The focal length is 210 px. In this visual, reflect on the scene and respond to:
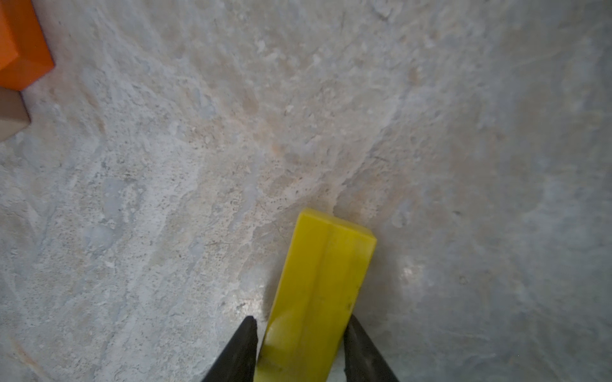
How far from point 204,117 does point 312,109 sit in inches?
2.02

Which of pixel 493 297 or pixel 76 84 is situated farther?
pixel 76 84

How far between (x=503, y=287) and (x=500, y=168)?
0.044 meters

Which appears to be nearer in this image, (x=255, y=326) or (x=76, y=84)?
(x=255, y=326)

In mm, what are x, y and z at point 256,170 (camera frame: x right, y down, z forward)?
(-19, -14, 99)

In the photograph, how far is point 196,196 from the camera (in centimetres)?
10.6

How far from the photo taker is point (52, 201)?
0.409ft

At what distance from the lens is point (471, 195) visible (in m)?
0.083

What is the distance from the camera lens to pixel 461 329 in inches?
3.51

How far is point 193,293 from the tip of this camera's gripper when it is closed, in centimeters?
5.8

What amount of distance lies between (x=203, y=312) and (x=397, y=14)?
0.499 feet

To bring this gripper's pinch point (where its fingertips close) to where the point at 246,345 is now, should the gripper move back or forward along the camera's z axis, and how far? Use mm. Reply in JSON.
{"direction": "back", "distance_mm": 19}

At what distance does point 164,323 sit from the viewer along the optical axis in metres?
0.119

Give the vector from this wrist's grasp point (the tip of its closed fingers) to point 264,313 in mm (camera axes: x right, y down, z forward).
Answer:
(-16, 0, 10)

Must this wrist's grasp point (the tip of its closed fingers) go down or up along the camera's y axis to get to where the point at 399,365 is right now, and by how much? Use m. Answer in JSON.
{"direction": "down", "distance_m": 0.018}

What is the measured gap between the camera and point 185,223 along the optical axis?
0.358 feet

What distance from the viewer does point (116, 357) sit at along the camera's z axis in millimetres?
129

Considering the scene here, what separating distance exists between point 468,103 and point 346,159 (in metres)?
0.048

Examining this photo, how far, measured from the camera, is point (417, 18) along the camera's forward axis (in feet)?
0.264

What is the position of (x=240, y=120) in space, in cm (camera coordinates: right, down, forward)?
(-2.6, -3.5, 9.8)

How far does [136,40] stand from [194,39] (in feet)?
0.103

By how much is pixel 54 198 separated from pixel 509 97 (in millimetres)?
225

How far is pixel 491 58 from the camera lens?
0.078 meters

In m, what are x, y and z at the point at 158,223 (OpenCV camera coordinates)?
(-0.072, 0.010, 0.112)

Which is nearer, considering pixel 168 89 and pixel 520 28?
pixel 520 28
